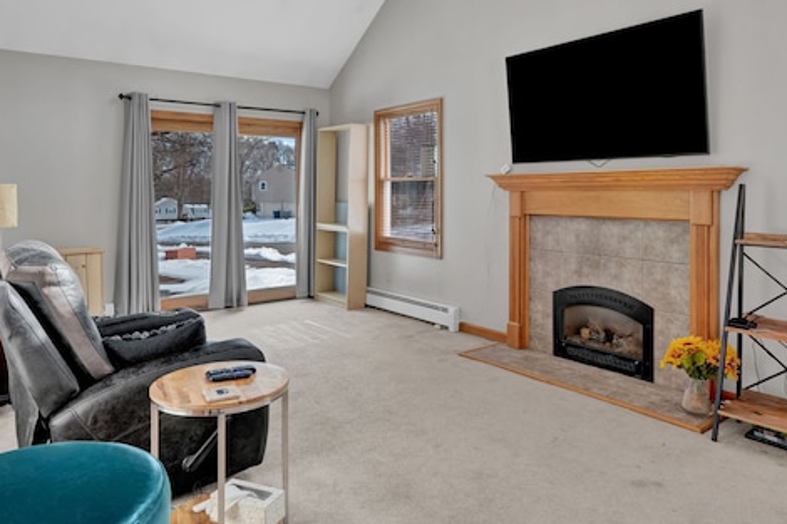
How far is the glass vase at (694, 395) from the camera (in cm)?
335.2
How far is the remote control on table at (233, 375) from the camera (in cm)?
222.6
